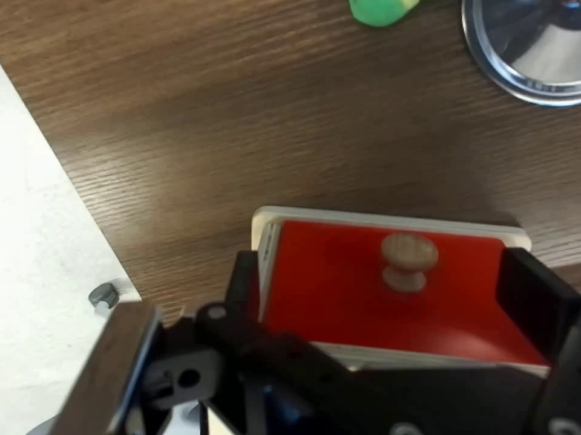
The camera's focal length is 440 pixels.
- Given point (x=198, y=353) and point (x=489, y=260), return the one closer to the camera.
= point (x=198, y=353)
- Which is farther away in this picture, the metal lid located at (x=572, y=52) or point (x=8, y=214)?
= point (x=8, y=214)
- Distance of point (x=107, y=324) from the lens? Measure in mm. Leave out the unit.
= 109
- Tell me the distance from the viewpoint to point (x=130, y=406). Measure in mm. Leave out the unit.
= 86
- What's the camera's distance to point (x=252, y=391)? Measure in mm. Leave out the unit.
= 94
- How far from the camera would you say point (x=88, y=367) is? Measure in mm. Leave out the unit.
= 95
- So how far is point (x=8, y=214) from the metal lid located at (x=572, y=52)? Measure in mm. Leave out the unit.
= 1249
